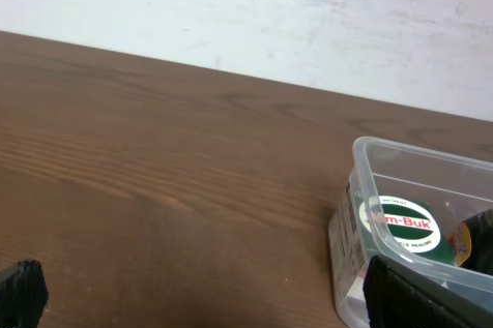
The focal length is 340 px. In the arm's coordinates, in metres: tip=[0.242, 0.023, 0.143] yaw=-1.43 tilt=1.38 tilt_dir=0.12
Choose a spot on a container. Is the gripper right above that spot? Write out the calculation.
Container: at (456, 182)
Going straight down, the gripper lands: below the picture
Offset right in the picture ≈ 0.238 m
Offset up in the picture ≈ 0.163 m
Picture right, in the arm's axes = (cos(yaw), sin(yaw)) = (cos(-1.43), sin(-1.43)) = (0.140, -0.990)
Picture up, in the arm's axes = (-sin(yaw), cos(yaw)) = (0.990, 0.140)
Move = offset right × picture right + offset up × picture up = 0.238 × (0.140, -0.990) + 0.163 × (0.990, 0.140) = (0.195, -0.213) m
Goal = tip + move = (0.242, 0.023) + (0.195, -0.213) = (0.437, -0.190) m
Length of the move = √(0.195² + (-0.213)²) = 0.289 m
Lined up (within 0.02 m)? 0.289 ≥ 0.02, so no
